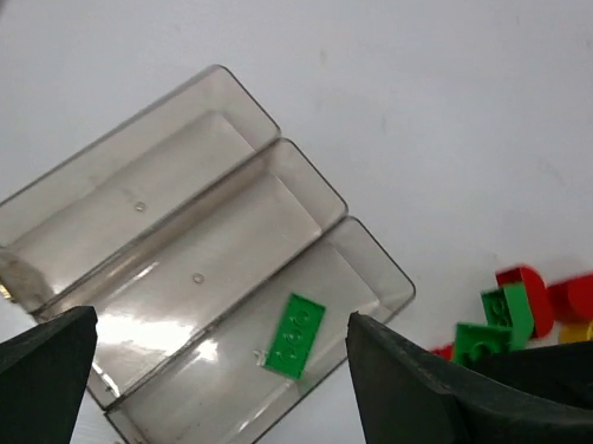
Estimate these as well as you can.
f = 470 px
Q1. Reading this image like a line of English text, which would you reach first, the green lego at x=299, y=325 or the red lego at x=525, y=274? Return JSON.
A1. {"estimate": "the green lego"}

Q2. If the arm picks up the green lego at x=299, y=325 and sets it down on the red lego at x=525, y=274, is its sideways motion in the image rightward? Return JSON.
A2. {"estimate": "yes"}

